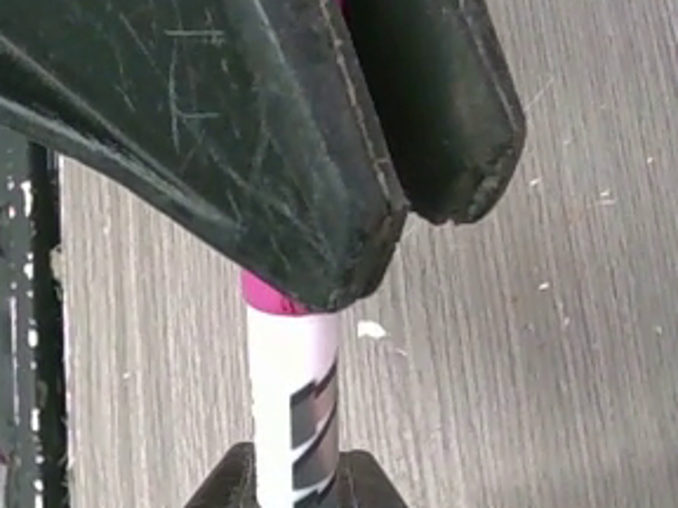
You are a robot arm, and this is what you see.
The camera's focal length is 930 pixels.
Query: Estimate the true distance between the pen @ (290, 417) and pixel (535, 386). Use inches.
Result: 7.7
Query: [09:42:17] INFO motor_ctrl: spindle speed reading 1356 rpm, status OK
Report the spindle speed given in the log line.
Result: The spindle speed is 1356 rpm.
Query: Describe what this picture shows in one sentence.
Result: Dark, worn gripper fingers reach over a white pen-like object with a pink band and black markings, against a grey wood-grain surface.
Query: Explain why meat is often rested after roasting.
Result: Resting lets the juices settle and redistribute, so less is lost when the meat is cut.
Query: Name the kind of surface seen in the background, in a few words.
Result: A grey wood-grain surface
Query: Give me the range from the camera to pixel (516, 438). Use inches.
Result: 11.1
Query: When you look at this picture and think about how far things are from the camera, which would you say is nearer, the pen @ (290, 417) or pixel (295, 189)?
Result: pixel (295, 189)
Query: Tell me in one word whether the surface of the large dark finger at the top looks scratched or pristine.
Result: Scratched
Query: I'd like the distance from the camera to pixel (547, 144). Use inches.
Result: 12.0
